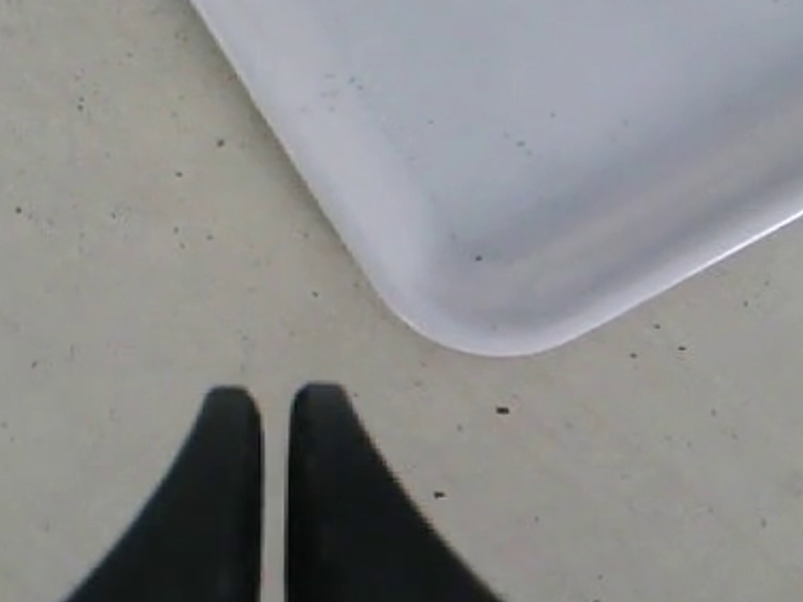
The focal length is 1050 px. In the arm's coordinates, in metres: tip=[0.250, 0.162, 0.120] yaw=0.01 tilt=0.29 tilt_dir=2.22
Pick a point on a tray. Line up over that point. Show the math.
Tray: pixel (567, 33)
Where the gripper would land: (362, 257)
Offset right in the picture: about 0.043 m
Offset up in the picture: about 0.052 m
Picture right, in the arm's axes = (cos(yaw), sin(yaw)) = (cos(0.01), sin(0.01)) = (1.000, 0.010)
Picture up, in the arm's axes = (-sin(yaw), cos(yaw)) = (-0.010, 1.000)
Move = offset right * picture right + offset up * picture up = 0.043 * (1.000, 0.010) + 0.052 * (-0.010, 1.000) = (0.042, 0.052) m
New position = tip + move = (0.250, 0.162) + (0.042, 0.052) = (0.292, 0.214) m
Distance to move = sqrt(0.042^2 + 0.052^2) = 0.067 m
Already lined up (within 0.02 m)? 0.067 >= 0.02, so no
